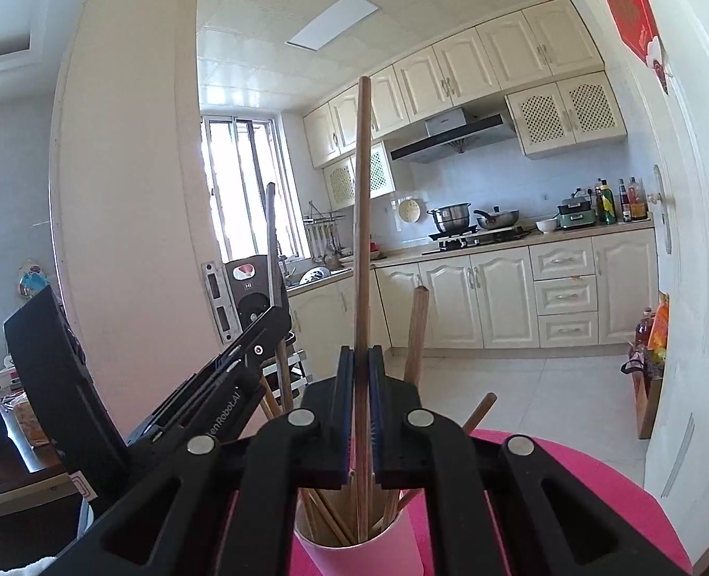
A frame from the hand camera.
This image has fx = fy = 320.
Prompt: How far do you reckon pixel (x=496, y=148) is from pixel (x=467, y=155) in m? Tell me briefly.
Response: Straight-line distance, pixel (x=496, y=148) to pixel (x=467, y=155): 0.24 meters.

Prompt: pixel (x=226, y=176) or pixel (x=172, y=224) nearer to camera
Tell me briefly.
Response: From the camera's viewpoint, the closer of pixel (x=226, y=176) and pixel (x=172, y=224) is pixel (x=172, y=224).

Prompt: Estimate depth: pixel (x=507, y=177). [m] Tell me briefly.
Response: The camera is separated from pixel (x=507, y=177) by 2.06 meters.

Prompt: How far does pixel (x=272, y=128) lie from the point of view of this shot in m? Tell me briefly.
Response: From the lens, pixel (x=272, y=128) is about 2.60 meters away.

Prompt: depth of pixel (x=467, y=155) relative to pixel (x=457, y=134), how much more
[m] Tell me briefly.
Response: Pixel (x=467, y=155) is farther from the camera than pixel (x=457, y=134) by 0.30 meters.

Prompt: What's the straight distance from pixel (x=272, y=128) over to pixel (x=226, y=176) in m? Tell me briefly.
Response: Measured in 3D, the distance from pixel (x=272, y=128) to pixel (x=226, y=176) is 0.68 meters.

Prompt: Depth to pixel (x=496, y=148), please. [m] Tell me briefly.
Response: In this image, the depth of pixel (x=496, y=148) is roughly 2.04 meters.

